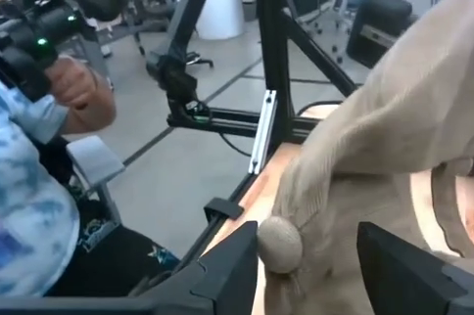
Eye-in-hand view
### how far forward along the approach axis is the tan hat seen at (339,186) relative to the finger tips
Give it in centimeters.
Close to 0.5 centimeters.

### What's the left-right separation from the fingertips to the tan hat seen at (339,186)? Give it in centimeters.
1.0 centimeters to the right, roughly.

